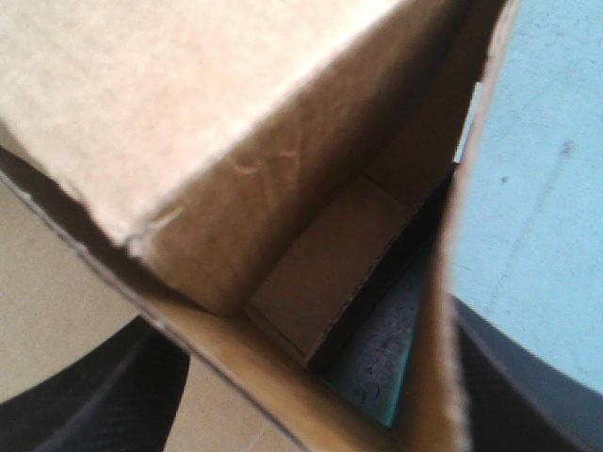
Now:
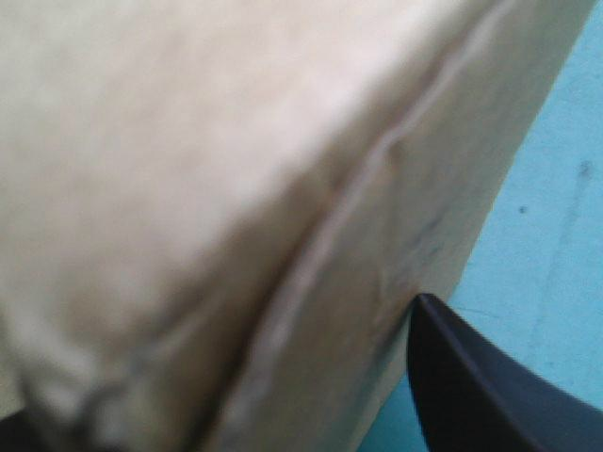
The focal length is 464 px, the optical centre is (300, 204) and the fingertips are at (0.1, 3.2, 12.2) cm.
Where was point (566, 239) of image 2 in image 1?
[539, 208]
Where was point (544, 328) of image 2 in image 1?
[507, 282]
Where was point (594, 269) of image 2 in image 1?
[558, 237]
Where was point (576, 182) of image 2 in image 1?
[556, 159]
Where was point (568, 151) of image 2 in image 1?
[554, 130]
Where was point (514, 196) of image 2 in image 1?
[498, 167]
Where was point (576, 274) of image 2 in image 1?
[542, 239]
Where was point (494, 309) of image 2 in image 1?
[466, 262]
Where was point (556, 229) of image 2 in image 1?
[532, 199]
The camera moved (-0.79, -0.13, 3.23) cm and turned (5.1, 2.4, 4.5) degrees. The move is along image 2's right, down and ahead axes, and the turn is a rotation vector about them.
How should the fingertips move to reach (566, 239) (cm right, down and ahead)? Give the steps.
In image 1: (539, 208)
Lens distortion: small
Corrected for the turn = (539, 208) rotated by (-5.1, -2.4, -4.5) degrees = (517, 231)
Parallax in x = 517 − 566 = -49 px
Pixels from centre = 517 − 300 = 217 px
Depth = (focal length × move right − pixels from centre × move ahead) / parallax = (464 × (-0.79) − 217 × 3.23) / (-49) = (-366.56 − 700.91) / (-49) = -1067.47 / (-49) = 21.8 cm
Right of the camera ≈ 12.3 cm
Down from the camera ≈ 1.7 cm
From the fingertips = (right, down, depth) − fingertips = (12.3, 1.7, 21.8) − (0.1, 3.2, 12.2) = (12.2, -1.5, 9.6) cm
If I closed now, would that point be between the fingertips? no
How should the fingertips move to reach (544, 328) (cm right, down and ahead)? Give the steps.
In image 1: (507, 282)
Lens distortion: small
Corrected for the turn = (507, 282) rotated by (-5.1, -2.4, -4.5) degrees = (495, 308)
Parallax in x = 495 − 544 = -49 px
Pixels from centre = 495 − 300 = 195 px
Depth = (focal length × move right − pixels from centre × move ahead) / parallax = (464 × (-0.79) − 195 × 3.23) / (-49) = (-366.56 − 629.85) / (-49) = -996.41 / (-49) = 20.3 cm
Right of the camera ≈ 10.5 cm
Down from the camera ≈ 5.4 cm
From the fingertips = (right, down, depth) − fingertips = (10.5, 5.4, 20.3) − (0.1, 3.2, 12.2) = (10.4, 2.2, 8.1) cm
If I closed now, would that point be between the fingertips? no
